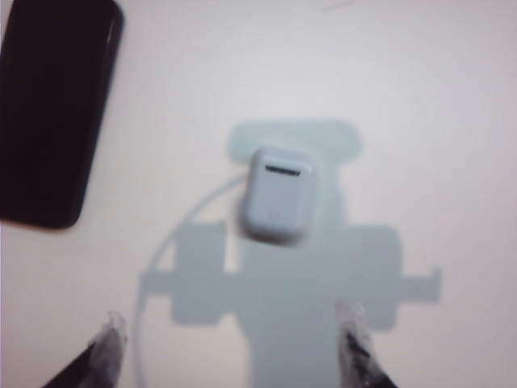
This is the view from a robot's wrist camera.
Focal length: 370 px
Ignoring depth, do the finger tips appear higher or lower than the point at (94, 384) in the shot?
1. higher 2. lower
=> 1
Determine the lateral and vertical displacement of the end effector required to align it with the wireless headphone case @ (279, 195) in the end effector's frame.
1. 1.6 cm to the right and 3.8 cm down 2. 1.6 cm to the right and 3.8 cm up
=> 1
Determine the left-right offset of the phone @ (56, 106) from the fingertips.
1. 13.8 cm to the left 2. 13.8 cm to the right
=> 1
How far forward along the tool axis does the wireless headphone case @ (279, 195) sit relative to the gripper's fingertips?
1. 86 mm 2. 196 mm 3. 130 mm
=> 3
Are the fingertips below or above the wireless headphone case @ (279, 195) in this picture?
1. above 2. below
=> 2
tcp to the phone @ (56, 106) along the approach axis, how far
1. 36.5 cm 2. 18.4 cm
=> 2
